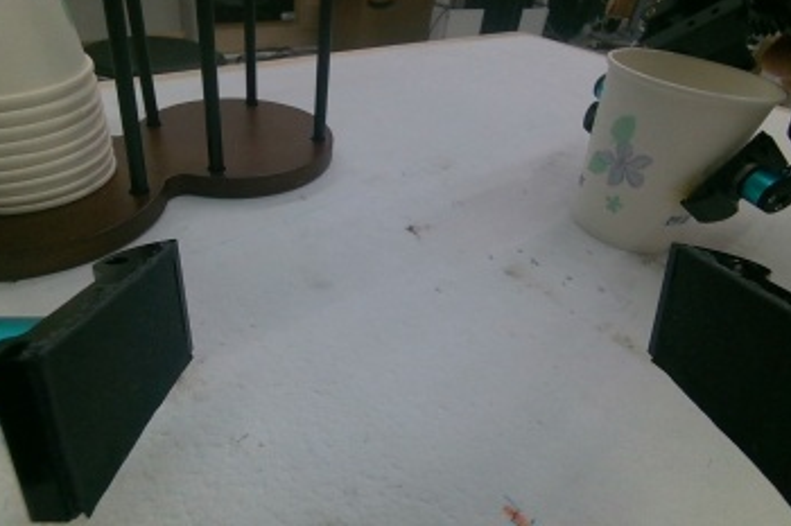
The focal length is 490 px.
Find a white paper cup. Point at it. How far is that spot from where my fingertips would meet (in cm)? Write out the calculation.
Where the fingertips would meet: at (417, 287), depth ≈ 11.4 cm
White paper cup: at (685, 107), depth ≈ 19.4 cm
Ahead = object depth - fingertip depth = 19.4 - 11.4 = 8.0 cm
Right of the fingertips ≈ 11.4 cm
Down from the fingertips ≈ -6.6 cm
Total distance = √(ahead² + right² + down²) = √(8.0² + 11.4² + (-6.6)²) = 15.4 cm
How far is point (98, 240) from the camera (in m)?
0.188
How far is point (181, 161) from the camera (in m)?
0.239
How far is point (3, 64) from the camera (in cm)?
16.4
